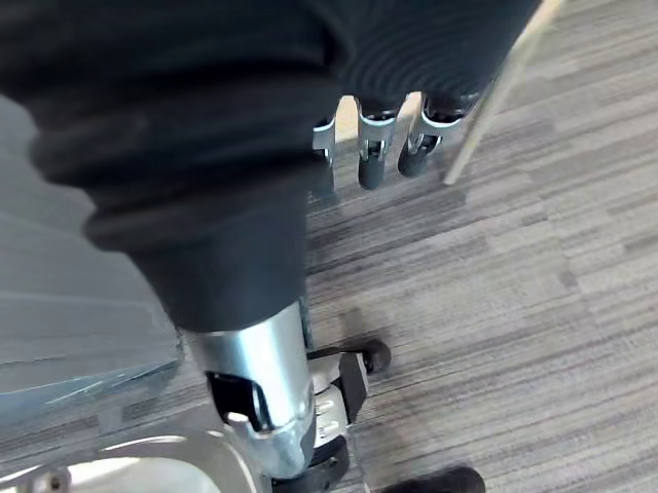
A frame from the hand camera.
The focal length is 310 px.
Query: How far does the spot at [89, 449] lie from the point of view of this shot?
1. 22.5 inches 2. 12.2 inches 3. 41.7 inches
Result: 1.
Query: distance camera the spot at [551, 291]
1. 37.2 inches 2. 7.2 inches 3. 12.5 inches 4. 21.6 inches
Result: 4.
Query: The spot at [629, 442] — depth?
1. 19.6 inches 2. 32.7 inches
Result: 1.
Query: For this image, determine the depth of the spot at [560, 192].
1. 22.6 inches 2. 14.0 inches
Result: 1.
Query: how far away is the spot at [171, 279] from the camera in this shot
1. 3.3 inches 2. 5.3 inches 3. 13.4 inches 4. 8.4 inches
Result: 1.
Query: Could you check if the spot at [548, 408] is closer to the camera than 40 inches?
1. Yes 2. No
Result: 1.
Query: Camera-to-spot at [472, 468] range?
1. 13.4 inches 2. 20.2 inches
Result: 2.
